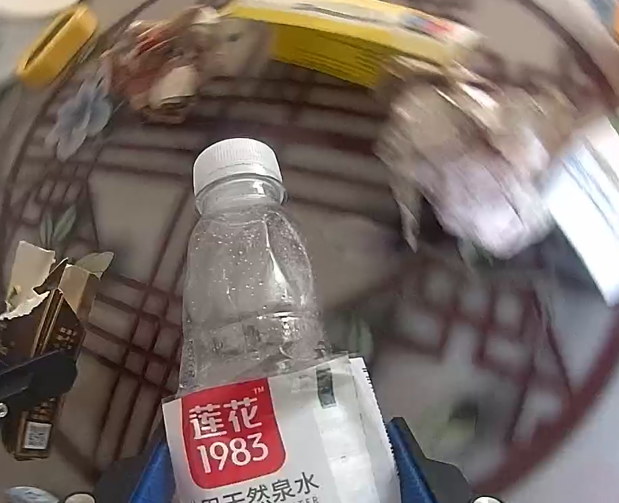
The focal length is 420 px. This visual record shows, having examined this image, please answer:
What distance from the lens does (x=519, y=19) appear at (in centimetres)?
20.9

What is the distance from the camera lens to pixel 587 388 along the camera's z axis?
0.138m

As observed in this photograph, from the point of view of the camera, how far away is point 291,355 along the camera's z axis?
0.092 meters

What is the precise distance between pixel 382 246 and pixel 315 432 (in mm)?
105

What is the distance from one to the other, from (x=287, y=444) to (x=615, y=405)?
0.477 feet

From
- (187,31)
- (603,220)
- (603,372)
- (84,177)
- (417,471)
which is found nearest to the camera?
(417,471)

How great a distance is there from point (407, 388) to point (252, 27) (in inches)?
9.31

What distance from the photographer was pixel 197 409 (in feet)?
0.295

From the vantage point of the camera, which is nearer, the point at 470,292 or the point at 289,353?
the point at 289,353

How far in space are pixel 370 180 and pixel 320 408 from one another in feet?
0.406

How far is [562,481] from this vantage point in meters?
0.126

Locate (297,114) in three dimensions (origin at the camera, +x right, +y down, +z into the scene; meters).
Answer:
(-0.006, -0.073, 0.211)

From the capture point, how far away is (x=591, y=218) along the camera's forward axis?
0.121 metres

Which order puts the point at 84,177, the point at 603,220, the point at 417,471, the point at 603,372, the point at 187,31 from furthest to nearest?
the point at 84,177 > the point at 187,31 > the point at 603,372 > the point at 603,220 > the point at 417,471

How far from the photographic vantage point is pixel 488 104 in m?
0.131

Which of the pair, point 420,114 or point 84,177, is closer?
point 420,114

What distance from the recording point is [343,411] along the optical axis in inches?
3.50

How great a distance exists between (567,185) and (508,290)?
0.177 feet

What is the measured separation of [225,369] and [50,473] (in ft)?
0.570

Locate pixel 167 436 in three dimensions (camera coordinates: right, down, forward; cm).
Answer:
(-3.5, 4.5, 9.0)

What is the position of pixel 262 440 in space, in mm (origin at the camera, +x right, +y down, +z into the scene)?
(-10, 42, 85)

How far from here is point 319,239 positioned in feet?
0.604
